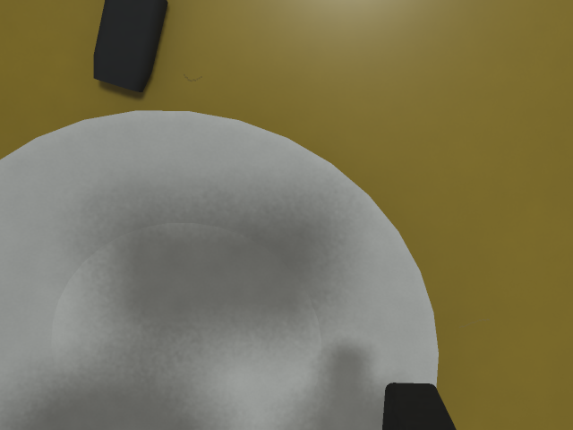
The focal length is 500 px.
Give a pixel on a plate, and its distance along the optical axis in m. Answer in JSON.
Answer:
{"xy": [170, 287], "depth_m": 0.159}

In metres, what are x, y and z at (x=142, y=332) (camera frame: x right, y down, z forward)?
(-0.046, 0.037, 0.162)

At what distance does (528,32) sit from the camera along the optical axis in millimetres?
144

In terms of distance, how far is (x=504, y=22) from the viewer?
0.143 meters

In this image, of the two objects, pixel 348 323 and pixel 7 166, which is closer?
pixel 7 166

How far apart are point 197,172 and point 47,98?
51 millimetres

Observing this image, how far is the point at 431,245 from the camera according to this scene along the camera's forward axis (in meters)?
0.159

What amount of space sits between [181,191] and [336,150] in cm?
4.7

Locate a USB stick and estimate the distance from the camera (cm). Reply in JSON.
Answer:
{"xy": [128, 42], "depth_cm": 13.8}

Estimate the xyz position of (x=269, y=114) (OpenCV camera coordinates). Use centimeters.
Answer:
(-0.5, -3.0, 15.0)

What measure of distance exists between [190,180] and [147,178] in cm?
1.2

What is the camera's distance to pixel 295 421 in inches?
6.66

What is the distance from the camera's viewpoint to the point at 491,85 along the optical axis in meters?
0.147

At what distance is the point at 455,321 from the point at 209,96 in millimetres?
106

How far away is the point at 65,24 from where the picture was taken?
145 millimetres

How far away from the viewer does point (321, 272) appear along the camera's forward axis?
6.01 inches

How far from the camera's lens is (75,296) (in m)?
0.159
